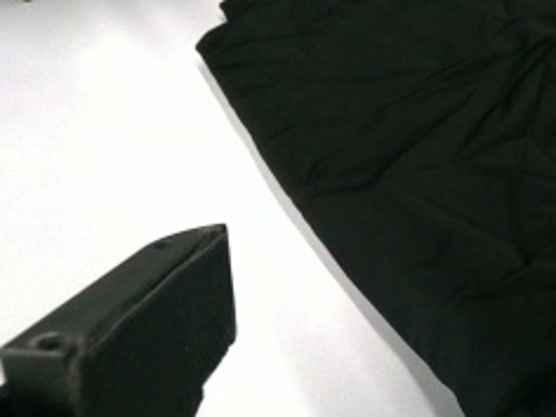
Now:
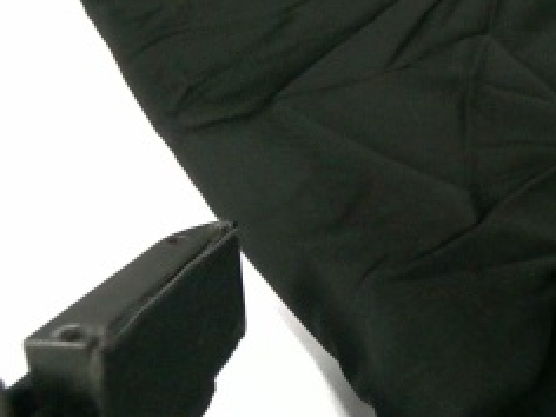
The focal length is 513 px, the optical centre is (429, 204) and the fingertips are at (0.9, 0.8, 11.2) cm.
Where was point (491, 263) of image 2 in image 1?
[534, 291]
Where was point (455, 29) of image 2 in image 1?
[504, 132]
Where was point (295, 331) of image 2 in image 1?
[392, 342]
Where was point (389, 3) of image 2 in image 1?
[455, 109]
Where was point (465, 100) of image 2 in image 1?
[511, 183]
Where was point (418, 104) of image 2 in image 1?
[479, 185]
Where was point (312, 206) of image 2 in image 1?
[409, 251]
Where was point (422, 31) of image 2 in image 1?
[480, 132]
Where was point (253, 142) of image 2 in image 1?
[367, 205]
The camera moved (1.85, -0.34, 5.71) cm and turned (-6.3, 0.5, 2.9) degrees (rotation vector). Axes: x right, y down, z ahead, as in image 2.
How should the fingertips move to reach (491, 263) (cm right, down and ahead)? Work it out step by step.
Match in image 1: (534, 291)
Lens distortion: small
With the camera's turn undone = (534, 291) rotated by (6.3, -0.5, -2.9) degrees = (531, 229)
Disparity in x = 531 − 491 = 40 px
Pixels from centre = 531 − 429 = 102 px
Depth = (focal length × move right − pixels from centre × move ahead) ÷ disparity = (513 × 1.85 − 102 × 5.71) ÷ 40 = (949.05 − 582.42) ÷ 40 = 366.63 ÷ 40 = 9.2 cm
Right of the camera = (x − centre x) × depth ÷ focal length = (491 − 429) × 9.2 ÷ 513 = 1.1 cm
Down from the camera = (y − centre y) × depth ÷ focal length = (263 − 204) × 9.2 ÷ 513 = 1.1 cm
From the fingertips = (right, down, depth) − fingertips = (1.1, 1.1, 9.2) − (0.9, 0.8, 11.2) = (0.2, 0.3, -2.0) cm
Between the fingers? yes
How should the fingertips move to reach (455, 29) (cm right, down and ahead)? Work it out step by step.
Match in image 1: (504, 132)
Lens distortion: small
With the camera's turn undone = (504, 132) rotated by (6.3, -0.5, -2.9) degrees = (496, 70)
Disparity in x = 496 − 455 = 41 px
Pixels from centre = 496 − 429 = 67 px
Depth = (focal length × move right − pixels from centre × move ahead) ÷ disparity = (513 × 1.85 − 67 × 5.71) ÷ 41 = (949.05 − 382.57) ÷ 41 = 566.48 ÷ 41 = 13.8 cm
Right of the camera = (x − centre x) × depth ÷ focal length = (455 − 429) × 13.8 ÷ 513 = 0.7 cm
Down from the camera = (y − centre y) × depth ÷ focal length = (29 − 204) × 13.8 ÷ 513 = -4.7 cm
From the fingertips = (right, down, depth) − fingertips = (0.7, -4.7, 13.8) − (0.9, 0.8, 11.2) = (-0.2, -5.5, 2.6) cm
Between the fingers? no
